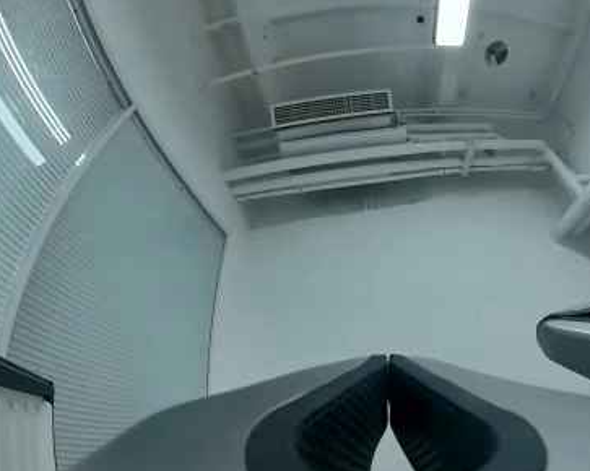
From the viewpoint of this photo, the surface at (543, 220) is 1.44 m away.
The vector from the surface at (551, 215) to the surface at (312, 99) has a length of 2.37 m.
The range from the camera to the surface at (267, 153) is 2.31 m.
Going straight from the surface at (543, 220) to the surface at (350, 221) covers 1.82 m.
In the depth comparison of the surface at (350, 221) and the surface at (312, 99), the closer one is the surface at (312, 99).
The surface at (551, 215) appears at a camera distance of 1.43 m.
